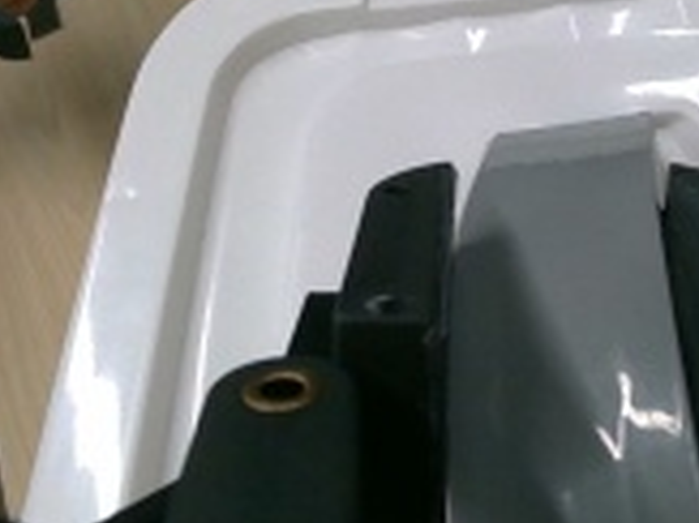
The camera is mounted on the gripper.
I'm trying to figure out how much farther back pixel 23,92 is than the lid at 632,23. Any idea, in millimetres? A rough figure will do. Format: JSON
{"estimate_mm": 441}

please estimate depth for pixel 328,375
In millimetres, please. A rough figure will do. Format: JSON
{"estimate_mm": 70}

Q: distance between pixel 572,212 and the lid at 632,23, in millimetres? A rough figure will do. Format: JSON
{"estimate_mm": 85}

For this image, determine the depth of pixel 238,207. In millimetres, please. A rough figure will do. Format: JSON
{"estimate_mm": 165}

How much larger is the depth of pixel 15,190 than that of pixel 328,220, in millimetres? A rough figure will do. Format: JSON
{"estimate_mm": 390}

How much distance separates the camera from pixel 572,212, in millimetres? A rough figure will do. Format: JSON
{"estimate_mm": 88}

